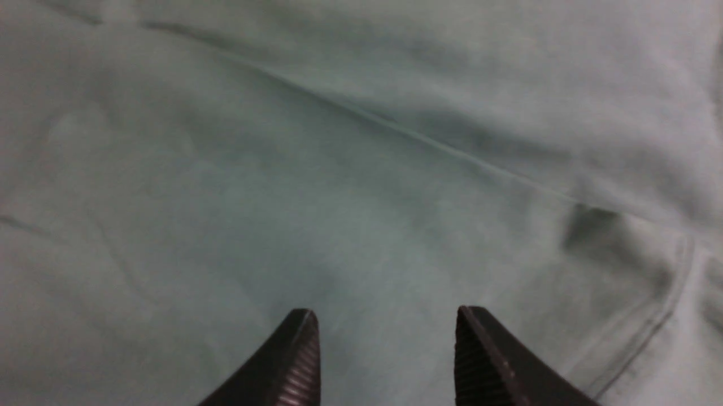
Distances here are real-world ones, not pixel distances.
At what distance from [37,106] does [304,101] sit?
109 mm

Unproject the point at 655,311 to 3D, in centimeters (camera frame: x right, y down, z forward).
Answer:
(11.3, 4.0, 20.6)

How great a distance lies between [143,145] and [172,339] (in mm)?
80

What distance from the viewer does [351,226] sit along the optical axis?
0.209m

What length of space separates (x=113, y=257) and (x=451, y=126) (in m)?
0.149

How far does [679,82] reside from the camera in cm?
21.7

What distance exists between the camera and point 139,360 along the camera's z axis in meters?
0.202

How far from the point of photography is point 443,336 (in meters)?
0.206

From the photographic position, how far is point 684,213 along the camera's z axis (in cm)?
21.0

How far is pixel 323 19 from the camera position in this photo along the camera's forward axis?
0.216m

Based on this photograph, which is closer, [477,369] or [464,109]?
[477,369]

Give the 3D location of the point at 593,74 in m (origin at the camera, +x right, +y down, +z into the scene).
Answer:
(0.093, -0.058, 0.217)

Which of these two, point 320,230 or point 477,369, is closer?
point 477,369

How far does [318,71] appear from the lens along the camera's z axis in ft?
0.704

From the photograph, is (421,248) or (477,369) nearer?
(477,369)

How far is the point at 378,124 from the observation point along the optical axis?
213 millimetres

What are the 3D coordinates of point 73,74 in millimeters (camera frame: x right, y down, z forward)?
(-123, -57, 211)

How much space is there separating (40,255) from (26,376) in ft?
0.156

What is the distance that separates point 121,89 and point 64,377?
11.7 centimetres

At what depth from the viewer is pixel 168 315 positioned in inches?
8.06

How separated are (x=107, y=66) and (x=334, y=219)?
11.3 cm
